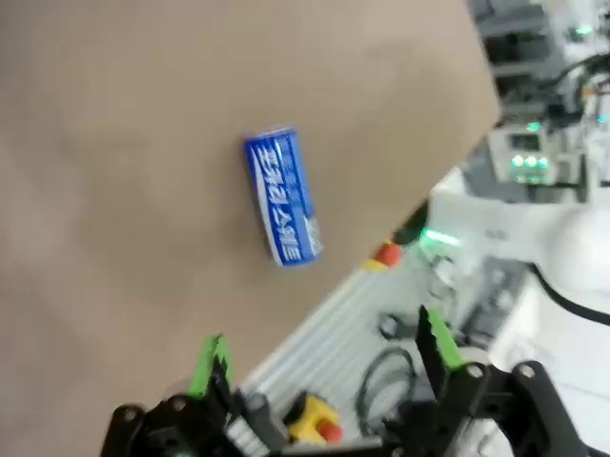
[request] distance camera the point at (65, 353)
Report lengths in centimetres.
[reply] It's 26.3 cm away.
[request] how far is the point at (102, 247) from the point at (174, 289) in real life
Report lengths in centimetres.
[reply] It's about 8.4 cm.
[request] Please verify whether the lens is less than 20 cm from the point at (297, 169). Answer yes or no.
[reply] no
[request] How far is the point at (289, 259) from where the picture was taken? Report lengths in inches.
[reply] Approximately 13.4 in.
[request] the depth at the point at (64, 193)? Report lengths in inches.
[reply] About 9.9 in from the camera.
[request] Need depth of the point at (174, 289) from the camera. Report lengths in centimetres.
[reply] Maybe 32.2 cm.
